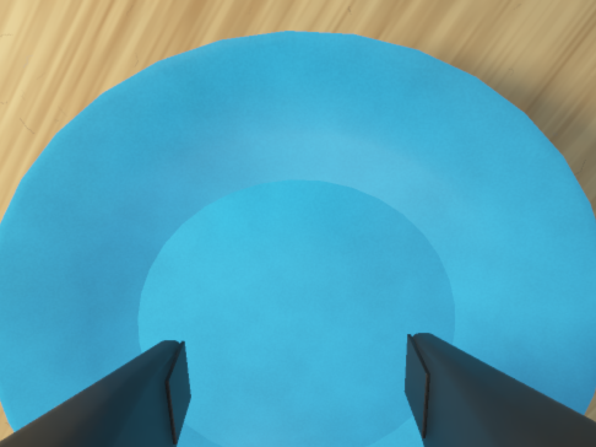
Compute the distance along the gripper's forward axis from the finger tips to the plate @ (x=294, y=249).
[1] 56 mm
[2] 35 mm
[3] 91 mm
1
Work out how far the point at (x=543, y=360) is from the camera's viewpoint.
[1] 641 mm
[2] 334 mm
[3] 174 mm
3
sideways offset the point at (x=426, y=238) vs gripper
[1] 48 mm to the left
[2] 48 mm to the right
2
